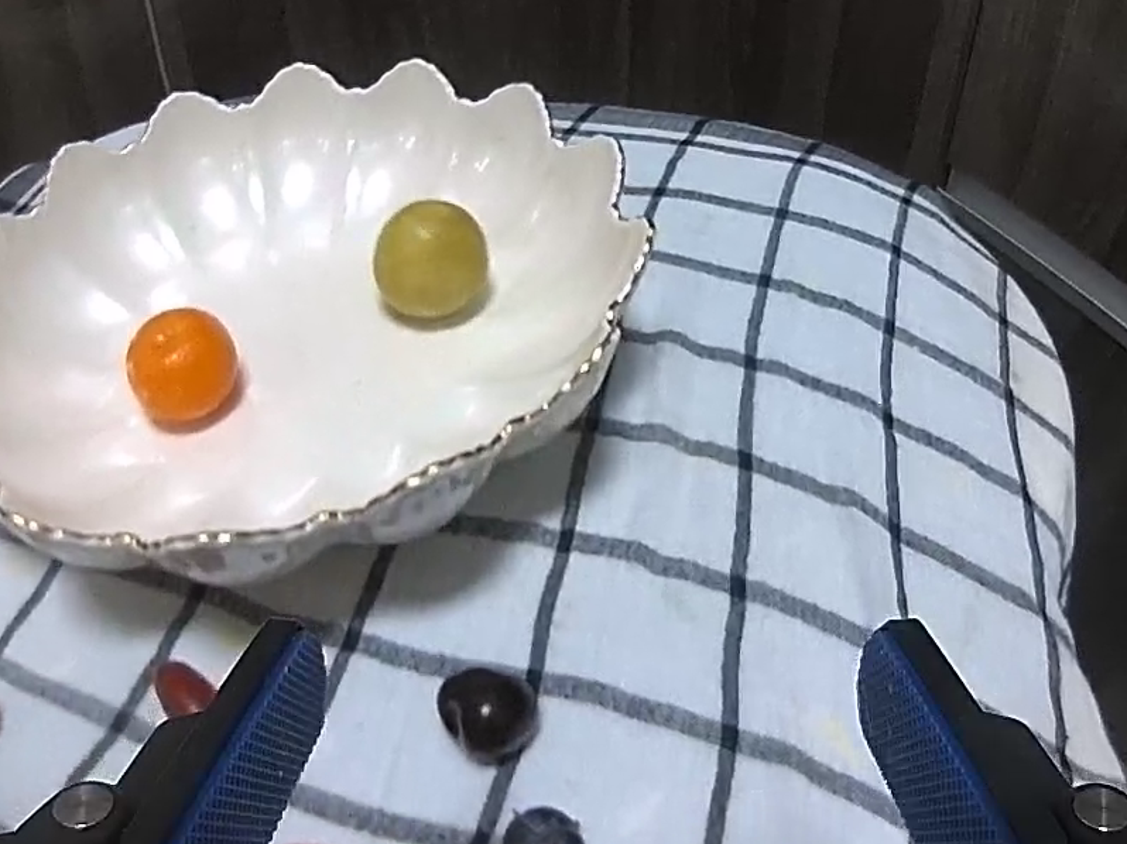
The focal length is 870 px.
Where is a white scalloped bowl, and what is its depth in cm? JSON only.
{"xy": [363, 426], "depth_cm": 31.1}
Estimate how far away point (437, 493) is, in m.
0.228
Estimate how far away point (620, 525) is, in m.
0.288
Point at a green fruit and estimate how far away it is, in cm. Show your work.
Position in the image: (425, 249)
Opposite edges: (430, 199), (430, 321)
Apparent size = 321 − 199 = 122 px
True size ≈ 4.8 cm
Depth = focal length × true size ÷ apparent size = 870 × 4.8 ÷ 122 = 34.2 cm
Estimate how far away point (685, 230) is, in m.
0.407
